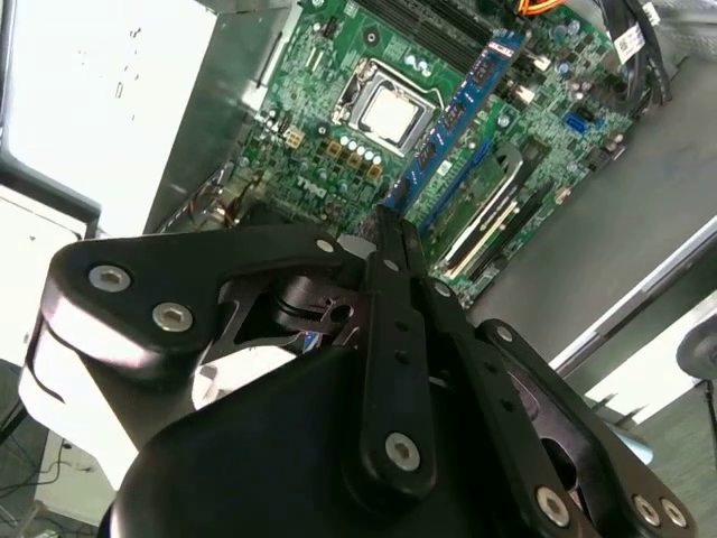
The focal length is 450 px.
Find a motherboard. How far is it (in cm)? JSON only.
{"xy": [337, 150], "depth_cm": 34.7}
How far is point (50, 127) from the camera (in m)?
0.213
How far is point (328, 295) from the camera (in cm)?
11.8
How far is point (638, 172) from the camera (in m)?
0.296
